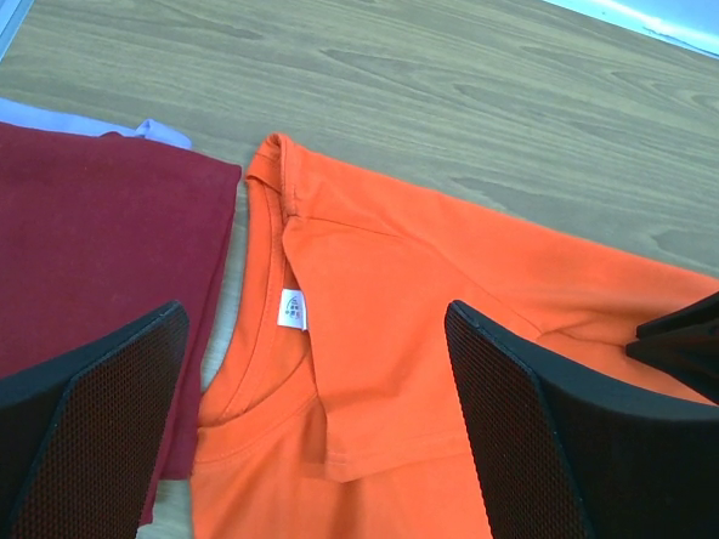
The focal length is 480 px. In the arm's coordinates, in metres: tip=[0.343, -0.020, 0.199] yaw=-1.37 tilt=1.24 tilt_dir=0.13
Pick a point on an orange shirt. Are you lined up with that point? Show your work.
Orange shirt: pixel (332, 430)
Where the gripper would land if lowered straight down: (271, 375)
Error right in the image ≈ 0.038 m
Error up in the image ≈ -0.034 m
Image right, in the arm's axes = (cos(yaw), sin(yaw)) = (cos(-1.37), sin(-1.37)) = (0.199, -0.980)
Image up, in the arm's axes = (-sin(yaw), cos(yaw)) = (0.980, 0.199)
Move = error right · image right + error up · image up = 0.038 · (0.199, -0.980) + (-0.034) · (0.980, 0.199) = (-0.026, -0.044) m
New position = tip + move = (0.343, -0.020) + (-0.026, -0.044) = (0.317, -0.064) m
Length of the move = √((-0.026)² + (-0.044)²) = 0.051 m
Lined up (within 0.02 m)? 0.051 ≥ 0.02, so no
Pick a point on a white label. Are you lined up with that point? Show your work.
White label: pixel (294, 305)
Where the gripper would land if lowered straight down: (271, 375)
Error right in the image ≈ 0.013 m
Error up in the image ≈ 0.046 m
Image right, in the arm's axes = (cos(yaw), sin(yaw)) = (cos(-1.37), sin(-1.37)) = (0.199, -0.980)
Image up, in the arm's axes = (-sin(yaw), cos(yaw)) = (0.980, 0.199)
Move = error right · image right + error up · image up = 0.013 · (0.199, -0.980) + 0.046 · (0.980, 0.199) = (0.048, -0.004) m
New position = tip + move = (0.343, -0.020) + (0.048, -0.004) = (0.391, -0.024) m
Length of the move = √(0.048² + (-0.004)²) = 0.048 m
Lined up (within 0.02 m)? 0.048 ≥ 0.02, so no
